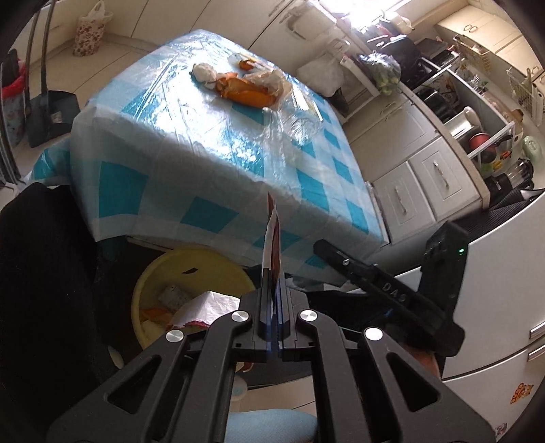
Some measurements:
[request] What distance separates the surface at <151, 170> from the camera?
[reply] Approximately 17.8 centimetres.
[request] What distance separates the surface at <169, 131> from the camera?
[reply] Approximately 17.1 centimetres.
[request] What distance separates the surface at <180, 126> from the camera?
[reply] Approximately 18.3 centimetres.
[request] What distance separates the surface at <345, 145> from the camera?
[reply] Approximately 50.4 centimetres.
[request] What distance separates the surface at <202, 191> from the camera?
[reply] Approximately 21.1 centimetres.
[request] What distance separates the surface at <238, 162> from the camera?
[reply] Approximately 21.4 centimetres.
